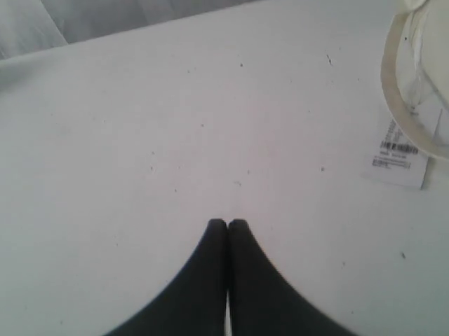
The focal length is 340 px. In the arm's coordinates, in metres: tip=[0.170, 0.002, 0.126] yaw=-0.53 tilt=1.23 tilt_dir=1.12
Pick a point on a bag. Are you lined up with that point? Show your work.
Bag: pixel (414, 92)
Where the gripper would land if it went straight down: below the image
Error right in the image ≈ 0.153 m
Error up in the image ≈ 0.202 m
Image right, in the arm's axes = (cos(yaw), sin(yaw)) = (cos(-0.53), sin(-0.53)) = (0.863, -0.506)
Image up, in the arm's axes = (-sin(yaw), cos(yaw)) = (0.506, 0.863)
Move = error right × image right + error up × image up = 0.153 × (0.863, -0.506) + 0.202 × (0.506, 0.863) = (0.234, 0.097) m
New position = tip + move = (0.170, 0.002) + (0.234, 0.097) = (0.404, 0.099) m
Length of the move = √(0.234² + 0.097²) = 0.253 m
Lined up (within 0.02 m)? 0.253 ≥ 0.02, so no
